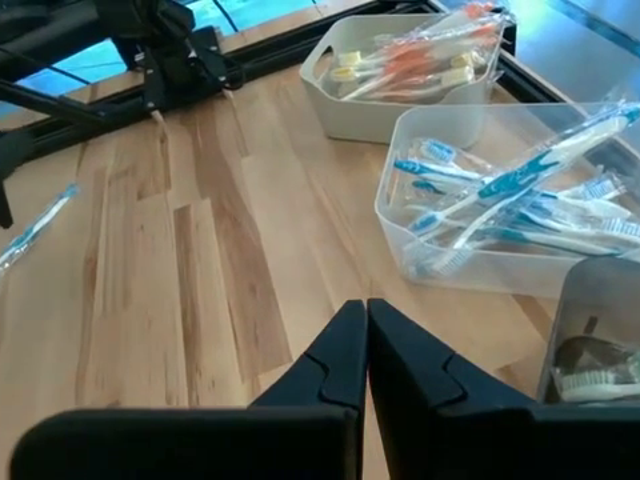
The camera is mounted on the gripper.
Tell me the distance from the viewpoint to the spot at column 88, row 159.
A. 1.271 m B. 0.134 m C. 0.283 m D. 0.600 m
D

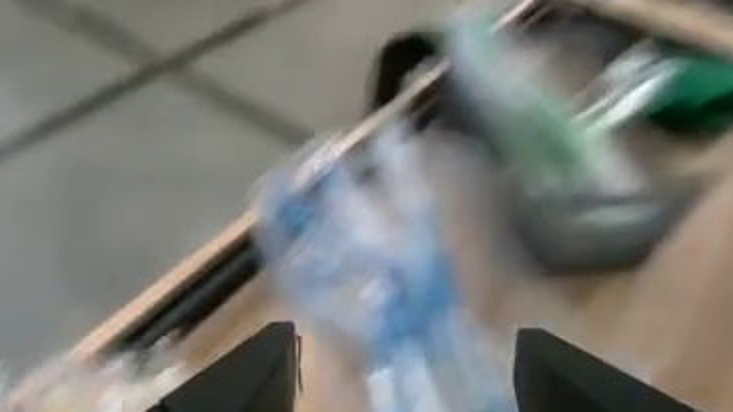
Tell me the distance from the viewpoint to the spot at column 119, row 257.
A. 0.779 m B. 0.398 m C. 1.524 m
C

